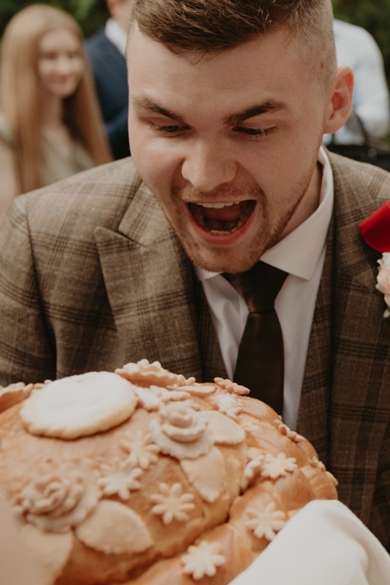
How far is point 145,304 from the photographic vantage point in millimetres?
1750

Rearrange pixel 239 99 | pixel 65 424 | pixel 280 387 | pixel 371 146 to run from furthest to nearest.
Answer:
pixel 371 146, pixel 280 387, pixel 239 99, pixel 65 424

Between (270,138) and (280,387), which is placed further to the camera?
(280,387)

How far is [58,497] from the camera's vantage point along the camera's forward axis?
869mm

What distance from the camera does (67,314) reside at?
178 centimetres

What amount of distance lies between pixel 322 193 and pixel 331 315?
27 centimetres

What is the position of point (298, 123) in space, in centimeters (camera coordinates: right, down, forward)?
(17, -28, 142)

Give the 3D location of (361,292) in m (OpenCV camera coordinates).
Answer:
(0.35, 0.00, 1.76)

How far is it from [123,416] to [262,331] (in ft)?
2.51

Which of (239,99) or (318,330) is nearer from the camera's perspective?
(239,99)

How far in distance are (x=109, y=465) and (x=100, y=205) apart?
103cm

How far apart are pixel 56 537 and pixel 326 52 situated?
100cm

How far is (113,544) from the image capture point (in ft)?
2.91

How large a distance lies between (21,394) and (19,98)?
125 inches

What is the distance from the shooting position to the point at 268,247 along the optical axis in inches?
64.1

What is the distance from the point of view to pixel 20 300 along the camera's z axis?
1.80m

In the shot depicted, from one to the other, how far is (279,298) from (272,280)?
9cm

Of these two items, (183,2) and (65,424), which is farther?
(183,2)

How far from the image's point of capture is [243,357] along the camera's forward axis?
1.68 m

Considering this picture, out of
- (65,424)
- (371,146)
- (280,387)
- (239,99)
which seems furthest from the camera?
(371,146)

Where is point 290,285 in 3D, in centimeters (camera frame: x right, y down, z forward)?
(20, -1, 181)

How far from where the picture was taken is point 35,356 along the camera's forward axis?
181 cm

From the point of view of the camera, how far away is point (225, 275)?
1771 millimetres
